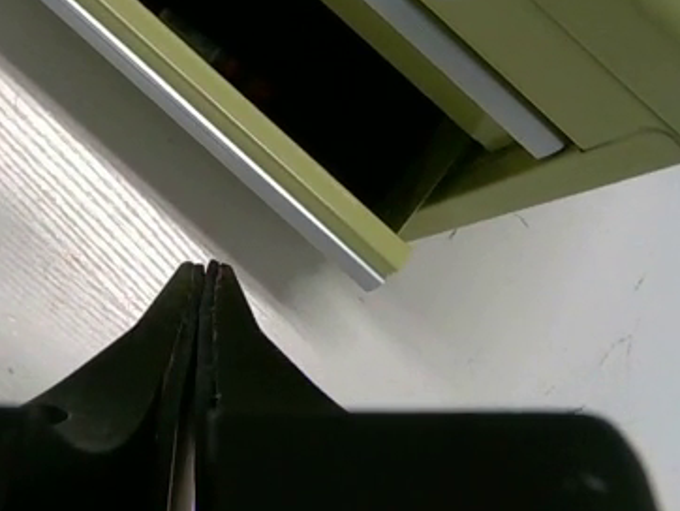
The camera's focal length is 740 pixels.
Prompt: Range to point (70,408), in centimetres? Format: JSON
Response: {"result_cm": 7.6}

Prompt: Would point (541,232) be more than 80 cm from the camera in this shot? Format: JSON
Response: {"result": false}

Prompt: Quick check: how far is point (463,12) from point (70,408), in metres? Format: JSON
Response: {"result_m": 0.164}

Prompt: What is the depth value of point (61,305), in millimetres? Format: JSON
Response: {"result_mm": 298}

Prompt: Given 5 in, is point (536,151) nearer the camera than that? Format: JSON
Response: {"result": false}

